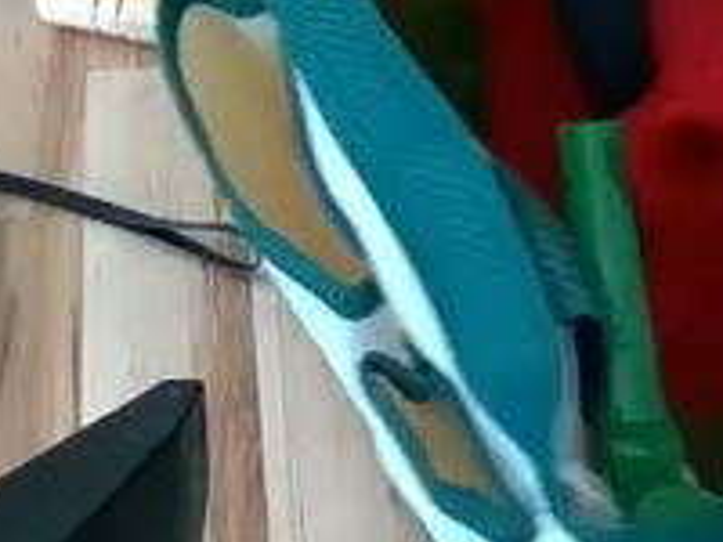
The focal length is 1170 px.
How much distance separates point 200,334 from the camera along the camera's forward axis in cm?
30.9

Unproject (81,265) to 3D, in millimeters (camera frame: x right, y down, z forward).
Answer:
(-76, -2, 318)

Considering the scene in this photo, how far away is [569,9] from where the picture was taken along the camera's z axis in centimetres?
18.5

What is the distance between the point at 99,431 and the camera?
95 millimetres

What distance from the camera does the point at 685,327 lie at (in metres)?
0.19

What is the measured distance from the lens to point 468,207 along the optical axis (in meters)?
0.16

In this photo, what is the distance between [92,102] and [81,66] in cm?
1.5

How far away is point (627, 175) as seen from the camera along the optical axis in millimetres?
173

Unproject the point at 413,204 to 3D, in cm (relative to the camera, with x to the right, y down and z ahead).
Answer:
(0.7, -0.9, 16.2)

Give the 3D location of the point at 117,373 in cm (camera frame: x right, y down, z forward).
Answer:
(-6.3, 2.6, 30.2)

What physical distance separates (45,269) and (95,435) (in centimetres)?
23.3

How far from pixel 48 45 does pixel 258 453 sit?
148 millimetres

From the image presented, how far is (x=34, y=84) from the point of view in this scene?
34.9 cm

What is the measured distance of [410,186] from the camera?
0.16 meters

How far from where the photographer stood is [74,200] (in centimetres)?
32.5
